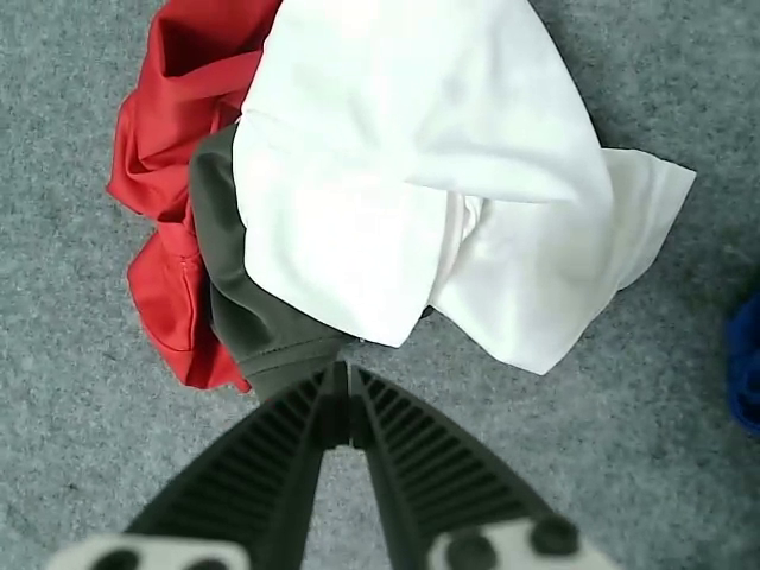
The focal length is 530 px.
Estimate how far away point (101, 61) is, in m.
0.324
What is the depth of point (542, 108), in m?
0.200
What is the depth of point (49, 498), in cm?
31.9
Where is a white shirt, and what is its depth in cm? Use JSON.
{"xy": [393, 178], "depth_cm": 18.8}
